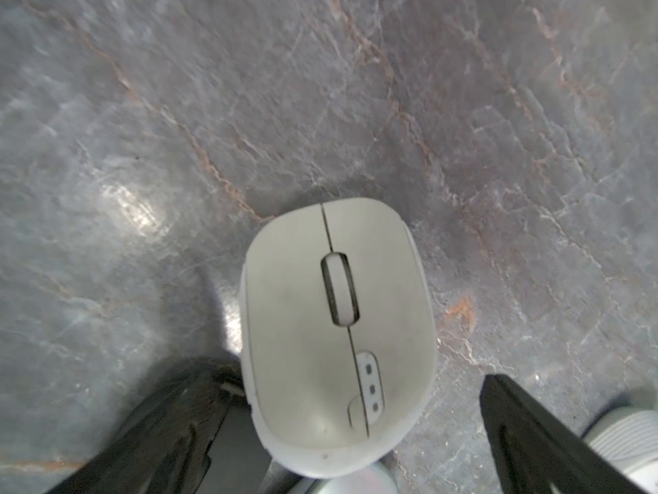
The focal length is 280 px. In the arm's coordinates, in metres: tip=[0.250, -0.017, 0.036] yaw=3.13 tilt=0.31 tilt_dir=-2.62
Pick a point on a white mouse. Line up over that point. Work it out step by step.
White mouse: at (337, 318)
Where the gripper would land: (342, 393)
Error right in the picture ~ -0.001 m
Error up in the picture ~ 0.028 m
Picture right, in the arm's axes = (cos(yaw), sin(yaw)) = (cos(3.13), sin(3.13)) = (-1.000, 0.012)
Picture up, in the arm's axes = (-sin(yaw), cos(yaw)) = (-0.012, -1.000)
Move = error right * picture right + error up * picture up = -0.001 * (-1.000, 0.012) + 0.028 * (-0.012, -1.000) = (0.001, -0.028) m
New position = tip + move = (0.250, -0.017) + (0.001, -0.028) = (0.251, -0.045) m
Distance to move = sqrt(0.001**2 + (-0.028)**2) = 0.028 m
Lined up before the move (within 0.02 m)? 0.028 >= 0.02, so no
